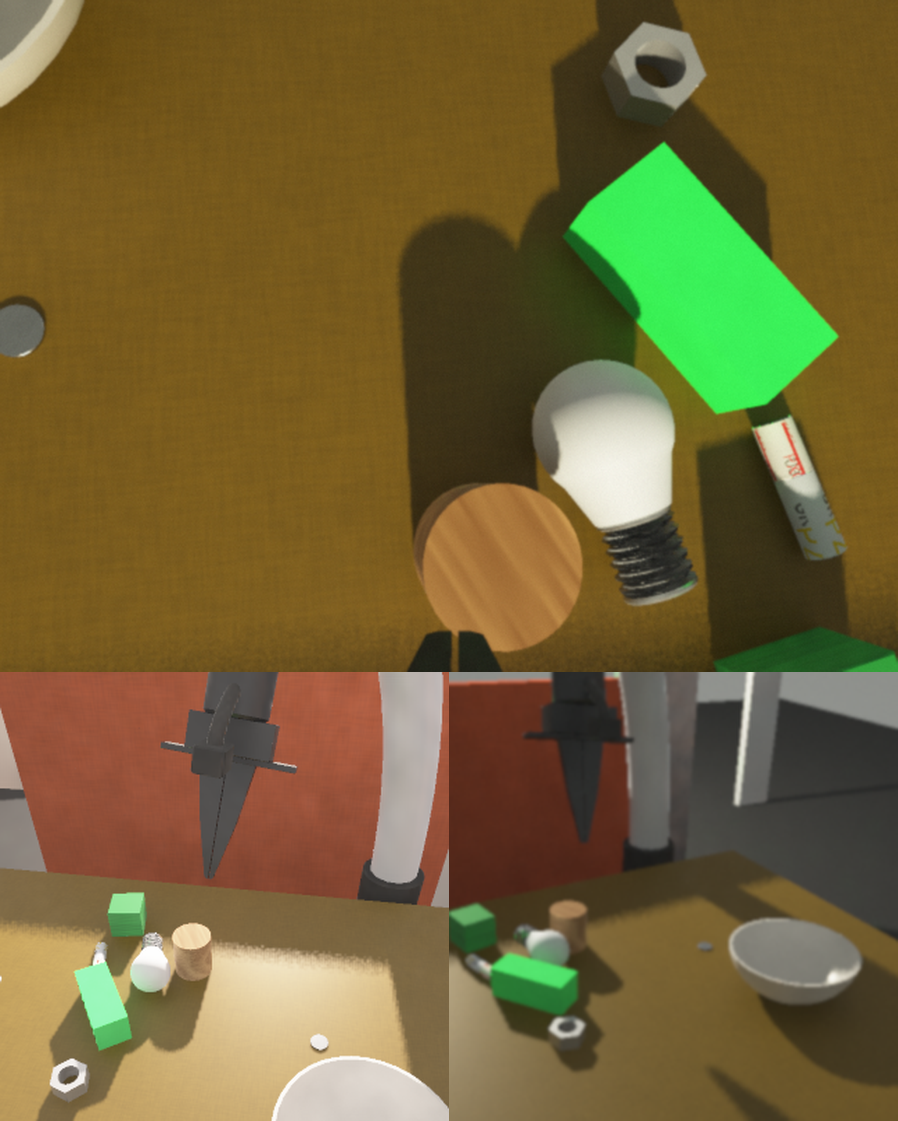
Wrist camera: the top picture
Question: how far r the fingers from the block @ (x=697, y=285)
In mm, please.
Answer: 165mm

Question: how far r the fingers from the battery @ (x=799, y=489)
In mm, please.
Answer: 185mm

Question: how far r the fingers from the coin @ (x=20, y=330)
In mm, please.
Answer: 208mm

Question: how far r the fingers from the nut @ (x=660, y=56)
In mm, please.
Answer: 252mm

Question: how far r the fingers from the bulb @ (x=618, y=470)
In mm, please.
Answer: 117mm

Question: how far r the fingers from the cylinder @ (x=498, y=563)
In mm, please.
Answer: 88mm

